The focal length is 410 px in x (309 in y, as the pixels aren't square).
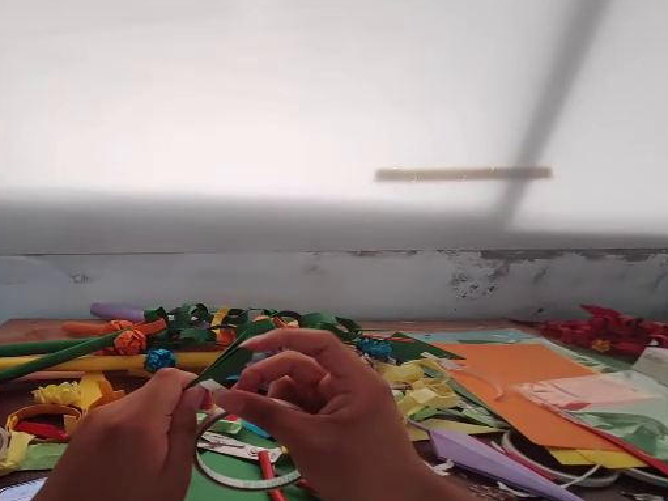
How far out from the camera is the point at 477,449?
37.8cm

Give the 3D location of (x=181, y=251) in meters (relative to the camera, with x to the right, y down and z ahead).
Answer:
(-0.262, -0.003, 0.692)

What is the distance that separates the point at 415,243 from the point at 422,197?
4.25 inches

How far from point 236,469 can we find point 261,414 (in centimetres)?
15.2

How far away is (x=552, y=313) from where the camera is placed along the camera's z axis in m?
1.017

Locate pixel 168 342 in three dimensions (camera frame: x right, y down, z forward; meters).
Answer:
(-0.206, 0.150, 0.474)

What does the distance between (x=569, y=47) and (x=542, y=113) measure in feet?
0.337

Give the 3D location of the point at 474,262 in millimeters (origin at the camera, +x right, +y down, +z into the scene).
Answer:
(258, 40, 903)

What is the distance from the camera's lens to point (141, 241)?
0.660 m

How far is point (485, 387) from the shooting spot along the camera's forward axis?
1.718ft

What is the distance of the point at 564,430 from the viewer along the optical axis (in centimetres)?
43.6

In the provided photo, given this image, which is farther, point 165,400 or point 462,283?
point 462,283

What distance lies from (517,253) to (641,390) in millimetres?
409

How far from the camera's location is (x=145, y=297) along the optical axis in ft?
2.235

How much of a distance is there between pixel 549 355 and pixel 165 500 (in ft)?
2.104

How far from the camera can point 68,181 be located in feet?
1.988

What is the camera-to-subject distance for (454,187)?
81.6cm

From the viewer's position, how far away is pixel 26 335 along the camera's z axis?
52.1cm

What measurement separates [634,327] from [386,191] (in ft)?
1.613
